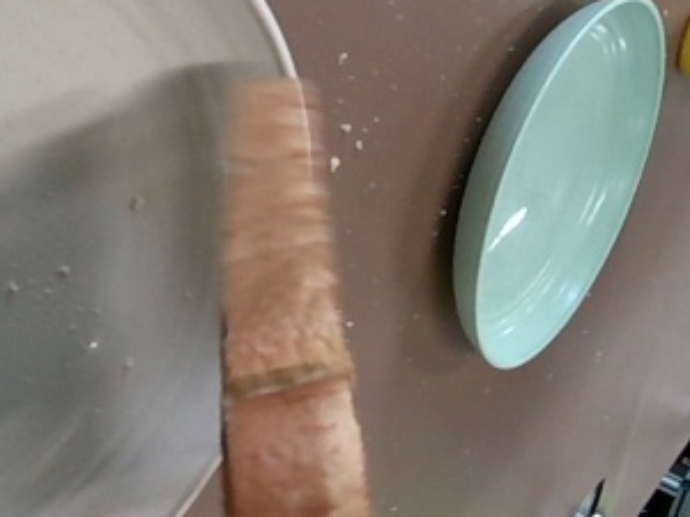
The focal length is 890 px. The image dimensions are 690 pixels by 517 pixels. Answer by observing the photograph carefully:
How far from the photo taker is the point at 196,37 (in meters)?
0.234

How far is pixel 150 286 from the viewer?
0.852ft

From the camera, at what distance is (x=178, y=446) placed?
11.04 inches

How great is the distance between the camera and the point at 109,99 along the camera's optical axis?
0.223m

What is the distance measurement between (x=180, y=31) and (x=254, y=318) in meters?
0.115

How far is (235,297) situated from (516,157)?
318 millimetres

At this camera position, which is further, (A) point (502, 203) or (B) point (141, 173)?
(A) point (502, 203)

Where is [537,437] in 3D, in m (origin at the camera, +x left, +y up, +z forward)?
(-0.150, -0.140, 0.689)

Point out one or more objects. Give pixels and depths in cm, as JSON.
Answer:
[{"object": "slice", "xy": [293, 474], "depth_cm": 12.5}]

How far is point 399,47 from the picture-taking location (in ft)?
1.074

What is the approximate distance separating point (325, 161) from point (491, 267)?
0.566 feet

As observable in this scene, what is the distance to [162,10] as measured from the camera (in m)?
0.222

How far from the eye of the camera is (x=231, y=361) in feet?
0.443

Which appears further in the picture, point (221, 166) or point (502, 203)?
point (502, 203)

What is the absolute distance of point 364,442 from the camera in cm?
43.1

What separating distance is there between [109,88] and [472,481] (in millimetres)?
444

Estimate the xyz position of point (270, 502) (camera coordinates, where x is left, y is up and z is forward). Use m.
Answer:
(0.010, -0.034, 0.124)

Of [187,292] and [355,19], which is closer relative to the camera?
[187,292]
